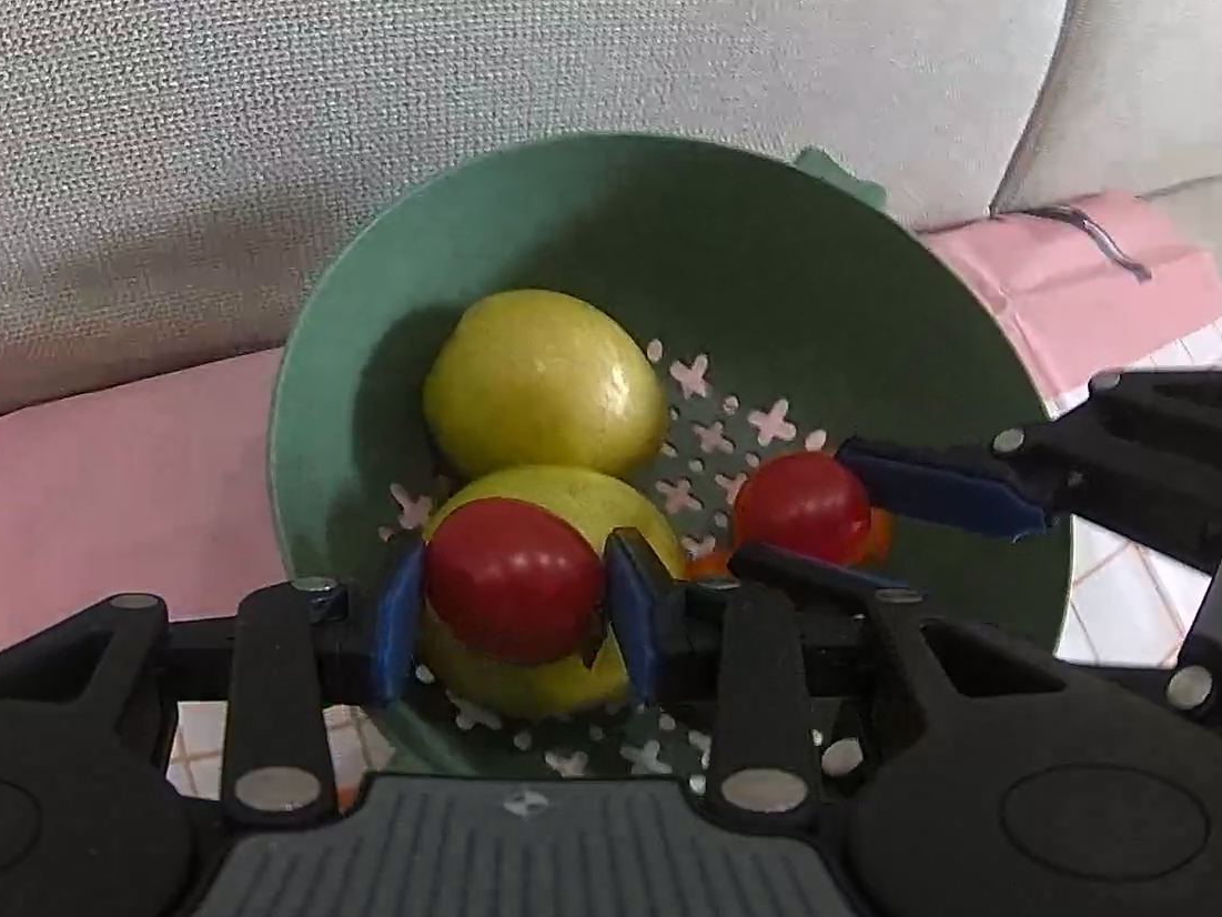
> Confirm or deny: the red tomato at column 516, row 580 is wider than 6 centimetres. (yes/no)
no
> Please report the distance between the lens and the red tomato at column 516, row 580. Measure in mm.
134 millimetres
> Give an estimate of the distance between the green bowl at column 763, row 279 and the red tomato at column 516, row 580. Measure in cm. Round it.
16 centimetres
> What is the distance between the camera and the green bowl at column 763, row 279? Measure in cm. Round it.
26 centimetres
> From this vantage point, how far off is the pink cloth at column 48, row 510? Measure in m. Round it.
0.23 metres
